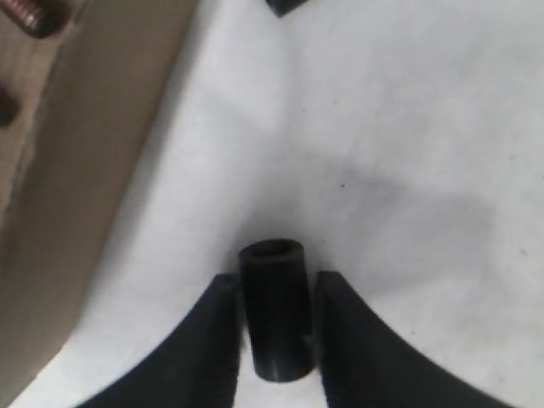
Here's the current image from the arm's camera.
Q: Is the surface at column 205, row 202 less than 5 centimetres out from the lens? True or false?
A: False
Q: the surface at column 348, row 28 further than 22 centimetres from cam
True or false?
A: False
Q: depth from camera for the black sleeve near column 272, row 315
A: 10.7 centimetres
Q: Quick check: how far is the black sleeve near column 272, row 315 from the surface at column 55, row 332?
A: 6.0 centimetres
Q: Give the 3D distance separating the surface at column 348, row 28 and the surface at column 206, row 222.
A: 6.8 centimetres
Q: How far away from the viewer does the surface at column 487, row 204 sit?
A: 12.1 centimetres
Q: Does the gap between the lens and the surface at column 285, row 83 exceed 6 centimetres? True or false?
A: True
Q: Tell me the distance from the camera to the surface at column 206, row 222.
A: 12.4 centimetres
